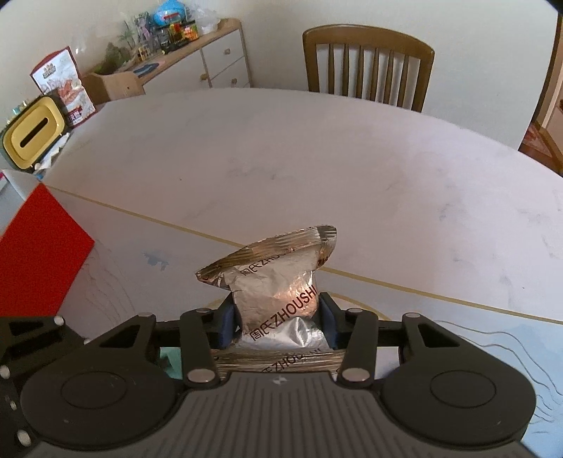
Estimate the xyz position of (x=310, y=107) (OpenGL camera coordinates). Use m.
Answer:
(0.049, 0.186, -0.360)

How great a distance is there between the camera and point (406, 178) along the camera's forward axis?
26.1cm

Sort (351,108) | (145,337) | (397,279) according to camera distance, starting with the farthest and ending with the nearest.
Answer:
1. (351,108)
2. (397,279)
3. (145,337)

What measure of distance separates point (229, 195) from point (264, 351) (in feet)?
0.64

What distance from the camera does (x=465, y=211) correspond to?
0.23m

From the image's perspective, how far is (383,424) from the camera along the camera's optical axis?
0.126ft

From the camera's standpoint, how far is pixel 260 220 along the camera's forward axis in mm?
251

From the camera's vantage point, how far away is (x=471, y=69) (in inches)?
24.91

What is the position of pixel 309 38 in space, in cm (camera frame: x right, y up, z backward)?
(11.0, 65.7, -70.6)

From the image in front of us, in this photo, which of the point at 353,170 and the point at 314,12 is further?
the point at 314,12

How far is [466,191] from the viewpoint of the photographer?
0.24 m

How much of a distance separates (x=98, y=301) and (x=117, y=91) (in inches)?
24.19

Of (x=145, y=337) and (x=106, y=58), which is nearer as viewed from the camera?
(x=145, y=337)

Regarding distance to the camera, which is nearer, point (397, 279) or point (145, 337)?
point (145, 337)

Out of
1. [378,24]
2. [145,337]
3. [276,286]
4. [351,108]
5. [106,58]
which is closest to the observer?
[145,337]

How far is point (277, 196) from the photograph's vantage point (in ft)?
0.88

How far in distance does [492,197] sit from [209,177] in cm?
34.0

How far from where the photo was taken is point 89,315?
21.1 centimetres

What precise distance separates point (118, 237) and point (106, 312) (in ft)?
0.30

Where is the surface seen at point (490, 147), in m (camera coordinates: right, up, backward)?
(0.317, 0.127, -0.279)

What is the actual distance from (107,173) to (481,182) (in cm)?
53.0

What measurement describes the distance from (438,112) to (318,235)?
1069 mm

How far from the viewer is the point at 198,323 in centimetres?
8.2
